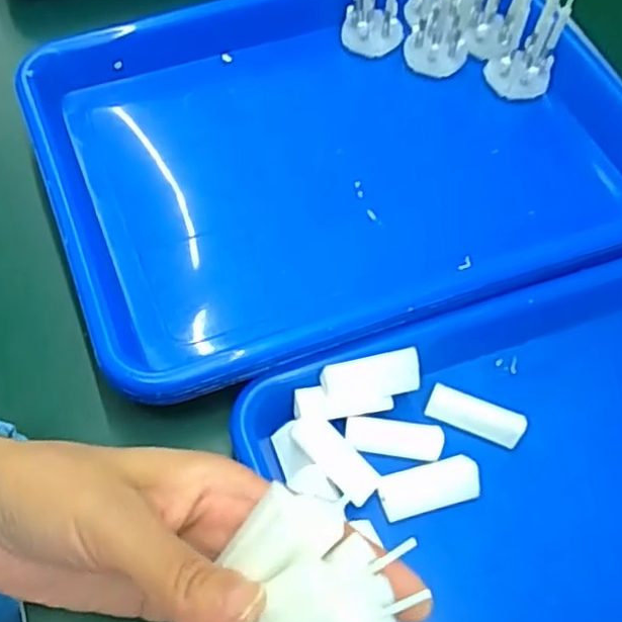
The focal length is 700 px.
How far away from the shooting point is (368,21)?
0.47 m

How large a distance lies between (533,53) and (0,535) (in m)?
0.40

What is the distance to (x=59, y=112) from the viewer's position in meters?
0.44

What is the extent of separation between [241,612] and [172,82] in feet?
1.21

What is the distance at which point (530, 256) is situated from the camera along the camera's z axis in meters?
0.36

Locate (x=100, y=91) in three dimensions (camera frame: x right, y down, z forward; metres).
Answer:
(-0.135, -0.139, 0.449)

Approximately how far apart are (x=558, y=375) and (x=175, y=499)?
23.7cm

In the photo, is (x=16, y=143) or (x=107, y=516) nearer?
(x=107, y=516)

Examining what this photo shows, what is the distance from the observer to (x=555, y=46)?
1.463ft

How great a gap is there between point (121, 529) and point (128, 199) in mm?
241

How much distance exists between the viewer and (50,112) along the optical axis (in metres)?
0.43

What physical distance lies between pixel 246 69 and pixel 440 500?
1.006 ft

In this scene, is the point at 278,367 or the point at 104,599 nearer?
the point at 104,599

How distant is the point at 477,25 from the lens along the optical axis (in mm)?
470

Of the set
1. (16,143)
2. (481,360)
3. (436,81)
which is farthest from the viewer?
(16,143)

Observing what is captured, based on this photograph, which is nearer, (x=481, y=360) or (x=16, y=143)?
(x=481, y=360)

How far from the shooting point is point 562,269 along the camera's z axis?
369mm

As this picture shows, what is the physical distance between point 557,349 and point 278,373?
0.15m

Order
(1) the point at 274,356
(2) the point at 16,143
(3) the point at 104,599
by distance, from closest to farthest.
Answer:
(3) the point at 104,599
(1) the point at 274,356
(2) the point at 16,143

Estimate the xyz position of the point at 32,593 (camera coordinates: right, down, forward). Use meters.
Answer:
(-0.097, 0.098, 0.230)

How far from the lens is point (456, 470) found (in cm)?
33.2

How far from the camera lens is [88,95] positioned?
1.467ft

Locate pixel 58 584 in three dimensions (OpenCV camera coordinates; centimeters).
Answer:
(-8.8, 9.5, 23.0)
